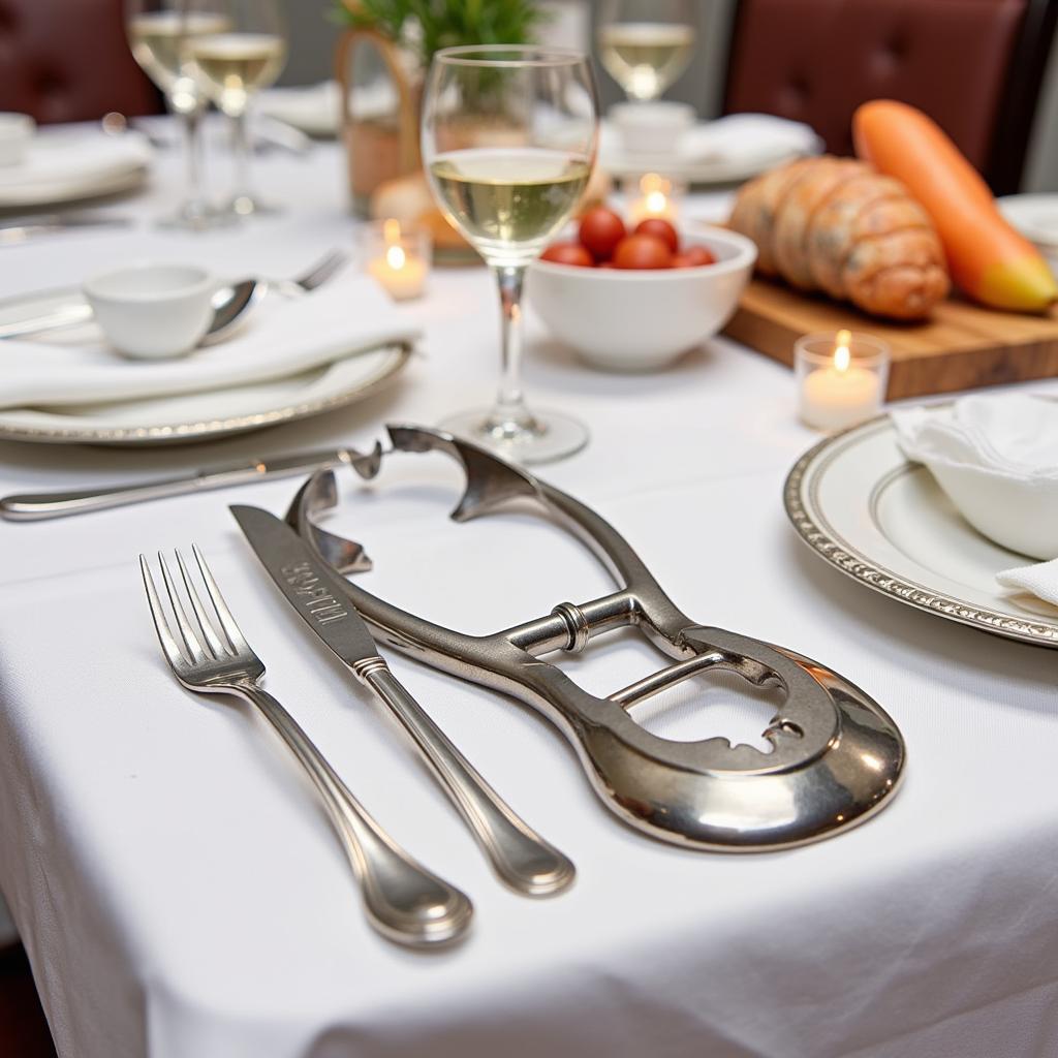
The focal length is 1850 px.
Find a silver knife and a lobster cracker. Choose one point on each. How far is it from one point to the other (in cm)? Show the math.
Silver knife: pixel (423, 732), depth ≈ 65.2 cm
Lobster cracker: pixel (604, 735), depth ≈ 64.1 cm
Difference in the image plane ≈ 6.4 cm
Depth difference = 65.2 − 64.1 = 1.1 cm
Total distance = √(difference in the image plane² + depth difference²) = √(6.4² + 1.1²) = 6.5 cm
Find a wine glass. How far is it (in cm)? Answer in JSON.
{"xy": [511, 196], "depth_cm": 86.6}
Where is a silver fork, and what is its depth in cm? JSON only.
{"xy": [359, 835], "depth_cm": 60.5}
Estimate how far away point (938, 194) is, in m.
1.119
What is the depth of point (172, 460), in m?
0.911
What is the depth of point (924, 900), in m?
0.624
